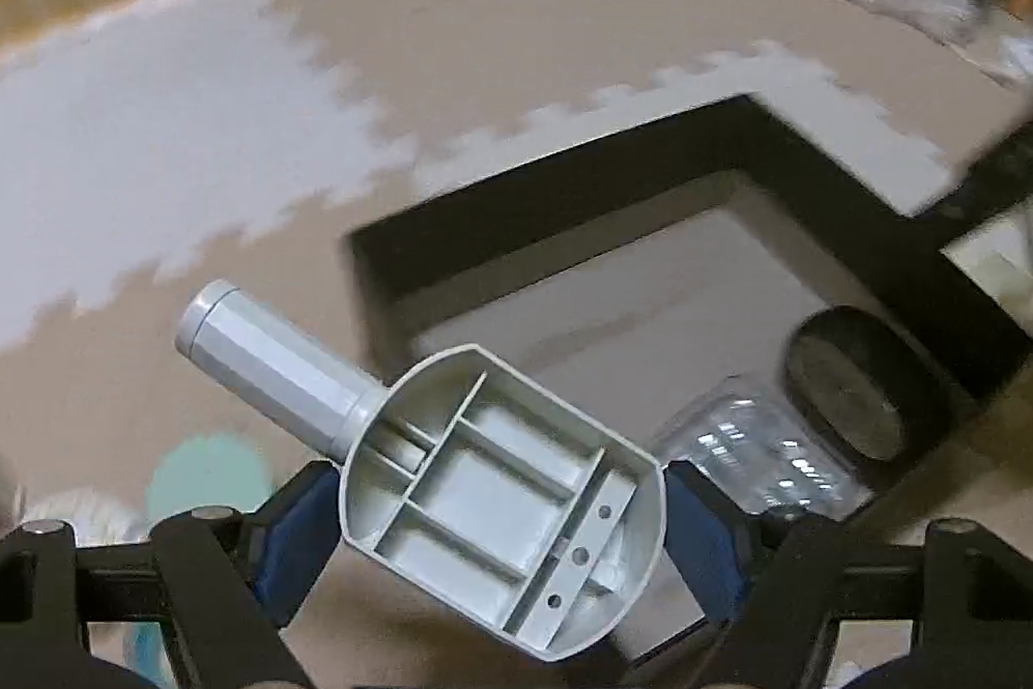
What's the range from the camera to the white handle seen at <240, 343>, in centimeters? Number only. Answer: 14.6
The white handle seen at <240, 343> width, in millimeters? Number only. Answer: 17
